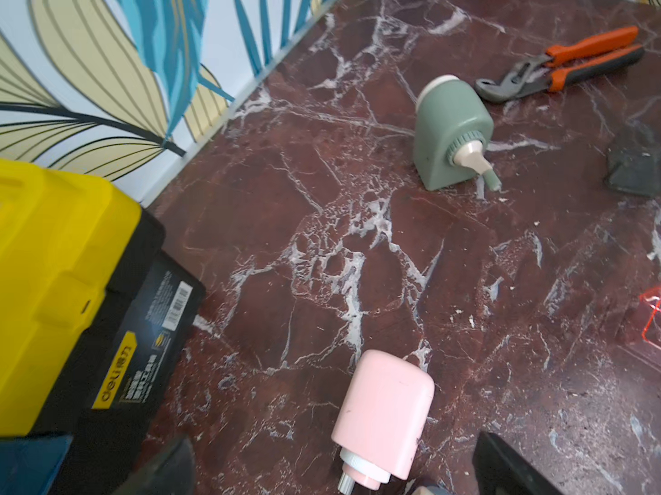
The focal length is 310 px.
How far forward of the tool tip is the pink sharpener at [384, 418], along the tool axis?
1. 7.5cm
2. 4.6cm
1.
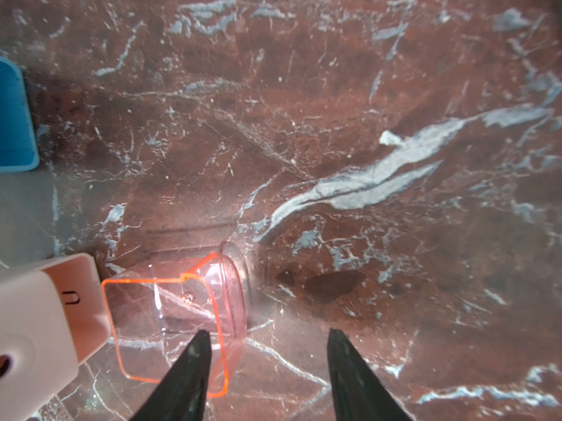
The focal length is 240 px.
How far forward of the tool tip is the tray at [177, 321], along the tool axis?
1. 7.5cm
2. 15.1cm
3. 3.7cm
3.
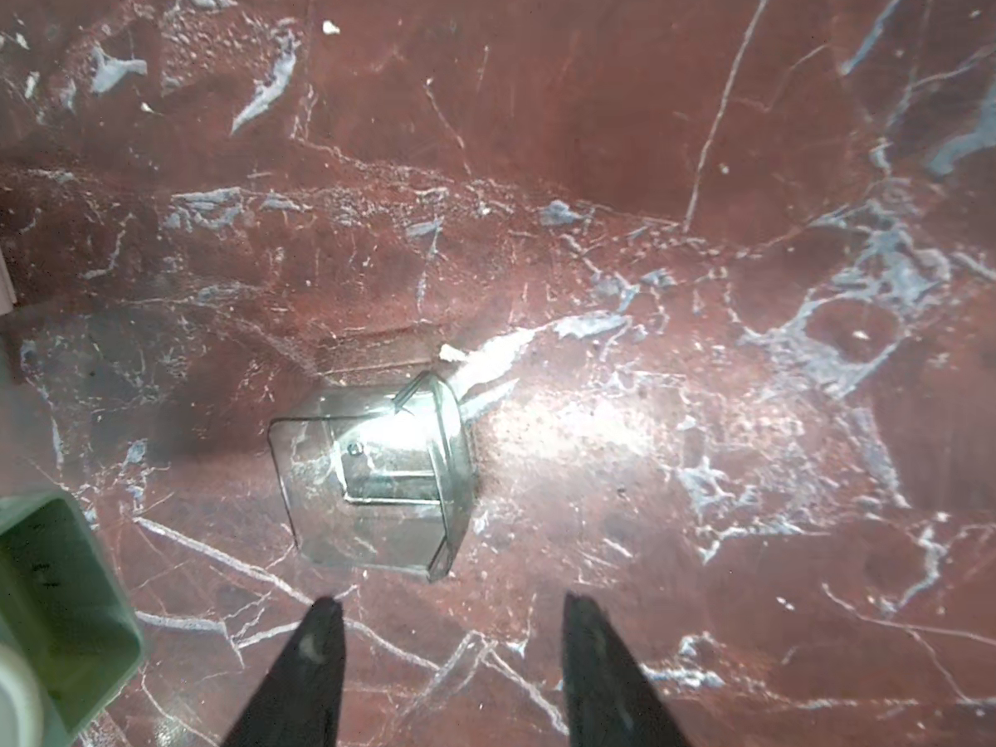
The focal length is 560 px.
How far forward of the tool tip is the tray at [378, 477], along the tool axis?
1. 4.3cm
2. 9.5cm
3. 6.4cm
2.
